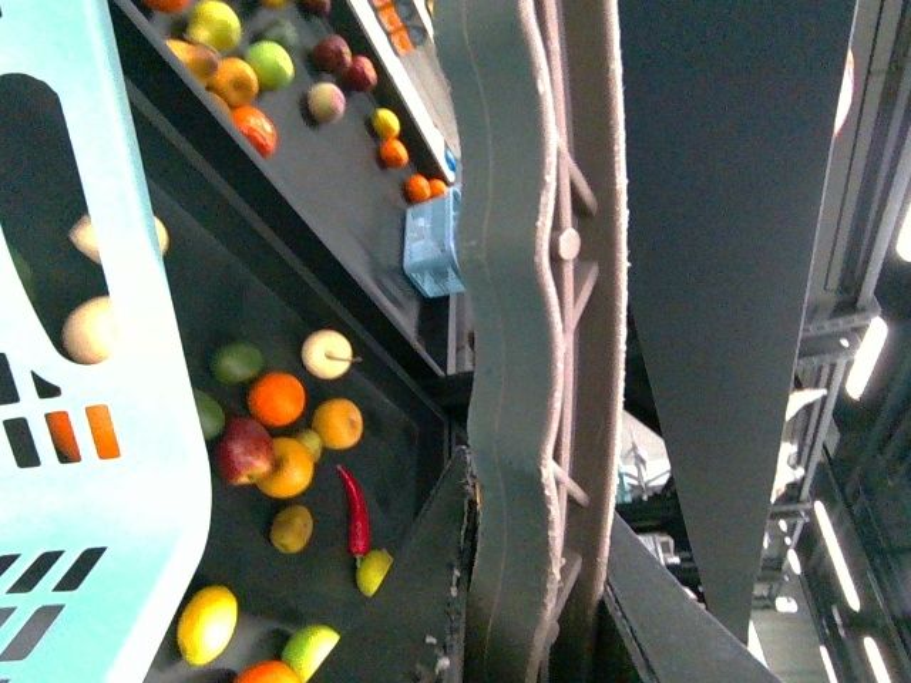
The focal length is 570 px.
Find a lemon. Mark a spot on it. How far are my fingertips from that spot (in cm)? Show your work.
Where the fingertips would meet: pixel (504, 467), depth ≈ 10.2 cm
Lemon: pixel (207, 622), depth ≈ 63.2 cm
Ahead = object depth - fingertip depth = 63.2 - 10.2 = 53.0 cm
Right of the fingertips ≈ -28.7 cm
Down from the fingertips ≈ 28.7 cm
Total distance = √(ahead² + right² + down²) = √(53.0² + (-28.7)² + 28.7²) = 66.8 cm
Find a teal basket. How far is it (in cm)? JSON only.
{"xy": [103, 537], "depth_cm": 22.9}
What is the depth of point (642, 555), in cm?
7.1
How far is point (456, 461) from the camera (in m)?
0.089
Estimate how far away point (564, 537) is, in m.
0.070
